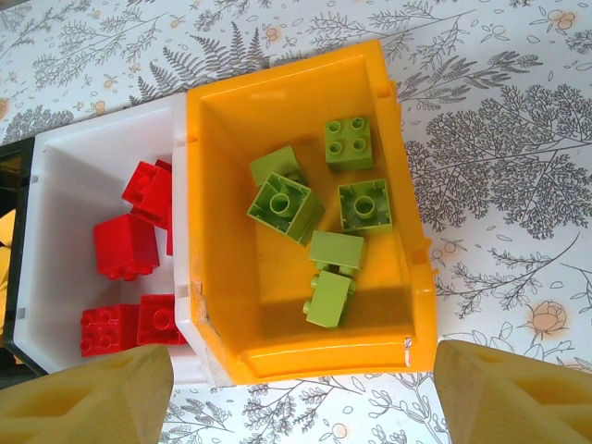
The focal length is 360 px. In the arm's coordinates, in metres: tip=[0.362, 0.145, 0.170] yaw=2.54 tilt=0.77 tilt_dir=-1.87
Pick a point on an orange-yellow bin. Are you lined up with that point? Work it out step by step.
Orange-yellow bin: at (222, 258)
Going straight down, the gripper lands at: (359, 342)
Error right in the image: about -0.074 m
Error up in the image: about 0.048 m
Image right, in the arm's axes = (cos(yaw), sin(yaw)) = (cos(2.54), sin(2.54)) = (-0.824, 0.566)
Image up, in the arm's axes = (-sin(yaw), cos(yaw)) = (-0.566, -0.824)
Move = error right * image right + error up * image up = -0.074 * (-0.824, 0.566) + 0.048 * (-0.566, -0.824) = (0.034, -0.081) m
New position = tip + move = (0.362, 0.145) + (0.034, -0.081) = (0.396, 0.064) m
Length of the move = sqrt(0.034^2 + (-0.081)^2) = 0.088 m
Lined up (within 0.02 m)? 0.088 >= 0.02, so no
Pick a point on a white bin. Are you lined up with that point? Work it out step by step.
White bin: at (65, 176)
Going straight down, the gripper lands at: (359, 342)
Error right in the image: about -0.200 m
Error up in the image: about 0.116 m
Image right, in the arm's axes = (cos(yaw), sin(yaw)) = (cos(2.54), sin(2.54)) = (-0.824, 0.566)
Image up, in the arm's axes = (-sin(yaw), cos(yaw)) = (-0.566, -0.824)
Move = error right * image right + error up * image up = -0.200 * (-0.824, 0.566) + 0.116 * (-0.566, -0.824) = (0.099, -0.209) m
New position = tip + move = (0.362, 0.145) + (0.099, -0.209) = (0.461, -0.064) m
Length of the move = sqrt(0.099^2 + (-0.209)^2) = 0.231 m
Lined up (within 0.02 m)? 0.231 >= 0.02, so no
